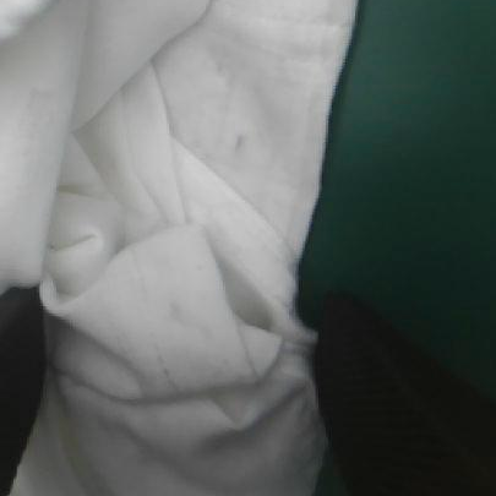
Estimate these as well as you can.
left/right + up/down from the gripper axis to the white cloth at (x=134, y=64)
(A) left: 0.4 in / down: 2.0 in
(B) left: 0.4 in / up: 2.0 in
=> (B)
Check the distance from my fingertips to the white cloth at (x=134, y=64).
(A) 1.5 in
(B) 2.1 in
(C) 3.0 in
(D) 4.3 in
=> (B)
